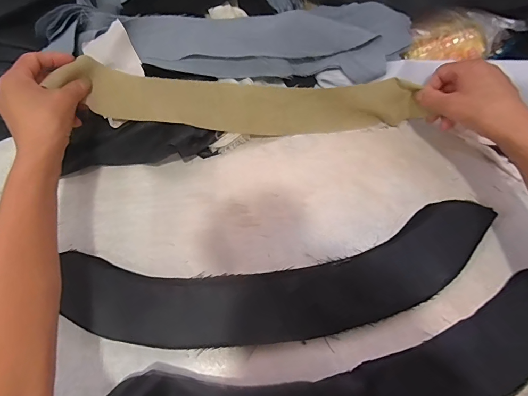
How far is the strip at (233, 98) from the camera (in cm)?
41.7
